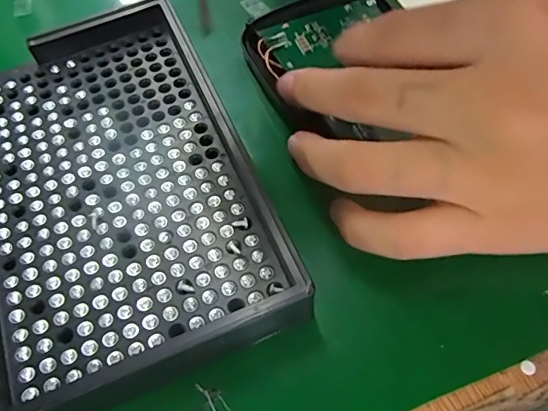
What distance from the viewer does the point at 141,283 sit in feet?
0.45

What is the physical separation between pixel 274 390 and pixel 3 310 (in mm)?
83

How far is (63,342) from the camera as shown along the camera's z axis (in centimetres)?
12.9

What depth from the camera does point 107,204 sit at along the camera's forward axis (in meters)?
0.15

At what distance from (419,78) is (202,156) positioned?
72mm

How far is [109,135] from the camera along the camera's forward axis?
16.6 centimetres

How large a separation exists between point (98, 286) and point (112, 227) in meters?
0.02

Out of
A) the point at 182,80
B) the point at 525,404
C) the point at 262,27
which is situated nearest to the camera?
the point at 525,404

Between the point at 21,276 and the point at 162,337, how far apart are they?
0.165 feet

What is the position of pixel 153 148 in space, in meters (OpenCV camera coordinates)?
(-0.042, -0.020, 0.162)

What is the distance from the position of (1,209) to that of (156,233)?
5.5 centimetres

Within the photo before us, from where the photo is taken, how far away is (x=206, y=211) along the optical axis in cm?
14.8

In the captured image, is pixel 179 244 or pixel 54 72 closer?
pixel 179 244

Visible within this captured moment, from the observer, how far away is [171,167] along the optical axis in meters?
0.16

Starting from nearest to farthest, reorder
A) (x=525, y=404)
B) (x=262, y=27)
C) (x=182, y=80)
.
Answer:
1. (x=525, y=404)
2. (x=182, y=80)
3. (x=262, y=27)

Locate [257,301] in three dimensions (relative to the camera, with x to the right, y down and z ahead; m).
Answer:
(-0.005, 0.027, 0.131)

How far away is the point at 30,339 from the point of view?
0.426 feet

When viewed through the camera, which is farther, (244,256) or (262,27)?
(262,27)

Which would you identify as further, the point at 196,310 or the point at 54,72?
the point at 54,72

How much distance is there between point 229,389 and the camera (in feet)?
0.44

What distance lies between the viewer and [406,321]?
0.459ft

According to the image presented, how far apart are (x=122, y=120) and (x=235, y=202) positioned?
5.6 centimetres

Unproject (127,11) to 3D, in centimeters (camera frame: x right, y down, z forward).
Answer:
(-5.7, -7.5, 18.4)
